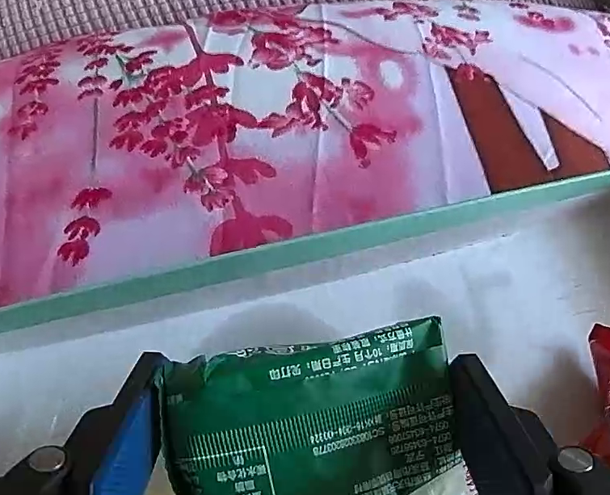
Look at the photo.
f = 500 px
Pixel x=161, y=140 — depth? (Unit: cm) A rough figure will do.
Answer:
roughly 19 centimetres
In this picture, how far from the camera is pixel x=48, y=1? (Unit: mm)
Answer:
roughly 235 millimetres
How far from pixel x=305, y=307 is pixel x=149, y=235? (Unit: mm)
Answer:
roughly 63 millimetres
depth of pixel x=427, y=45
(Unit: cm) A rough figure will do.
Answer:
roughly 23 centimetres
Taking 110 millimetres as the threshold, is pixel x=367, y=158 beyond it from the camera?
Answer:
yes
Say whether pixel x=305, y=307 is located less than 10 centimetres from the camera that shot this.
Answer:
no
